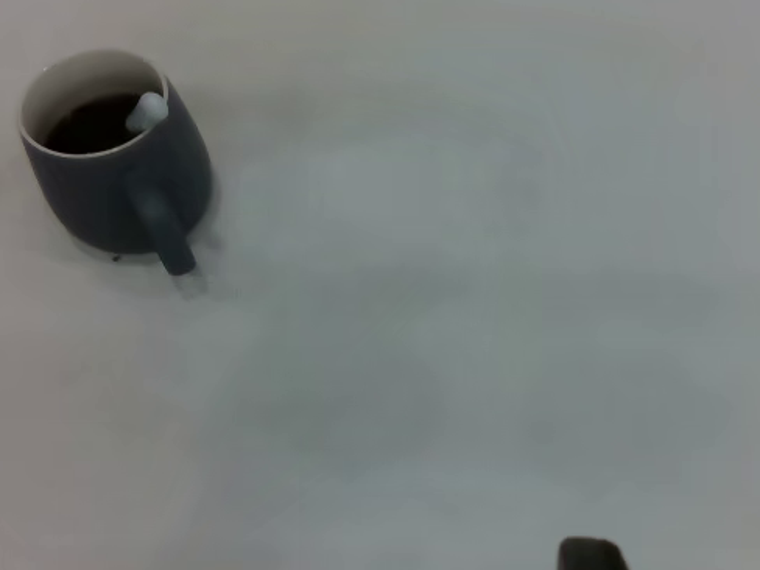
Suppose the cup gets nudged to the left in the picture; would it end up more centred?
No
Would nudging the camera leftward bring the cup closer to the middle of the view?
Yes
